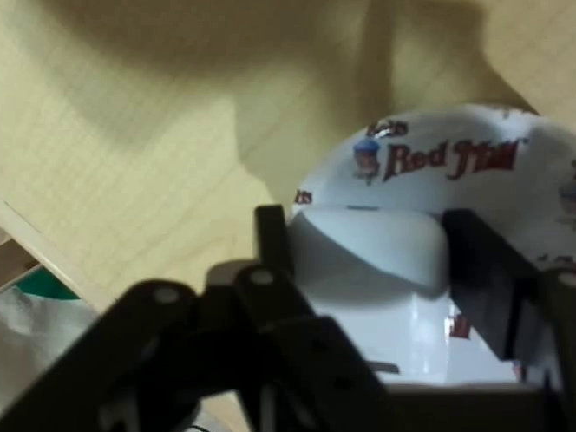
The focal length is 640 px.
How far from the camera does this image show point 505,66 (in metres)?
0.228

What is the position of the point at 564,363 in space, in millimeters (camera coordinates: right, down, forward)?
(40, 22, 97)

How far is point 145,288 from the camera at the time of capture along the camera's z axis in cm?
11.8

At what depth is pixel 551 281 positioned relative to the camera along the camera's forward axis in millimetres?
128

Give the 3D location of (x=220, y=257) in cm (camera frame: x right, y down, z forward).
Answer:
(-3.1, 1.9, 29.2)

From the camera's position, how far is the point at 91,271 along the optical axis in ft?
1.058

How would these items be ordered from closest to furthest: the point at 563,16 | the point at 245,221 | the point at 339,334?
1. the point at 339,334
2. the point at 563,16
3. the point at 245,221

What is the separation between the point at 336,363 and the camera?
0.095m

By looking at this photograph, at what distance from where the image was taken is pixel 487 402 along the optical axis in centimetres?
9.8

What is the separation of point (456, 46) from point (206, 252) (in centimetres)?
14.1

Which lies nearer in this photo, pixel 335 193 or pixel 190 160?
pixel 335 193

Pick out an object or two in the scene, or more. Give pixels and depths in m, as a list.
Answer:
- paper cup (522, 179): 0.153 m

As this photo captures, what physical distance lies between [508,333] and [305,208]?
0.058 metres

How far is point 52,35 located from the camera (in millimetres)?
287

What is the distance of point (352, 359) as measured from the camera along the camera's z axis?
9.6cm

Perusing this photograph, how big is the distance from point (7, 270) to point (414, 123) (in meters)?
0.553

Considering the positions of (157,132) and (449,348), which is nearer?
(449,348)

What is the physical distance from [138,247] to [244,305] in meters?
0.200
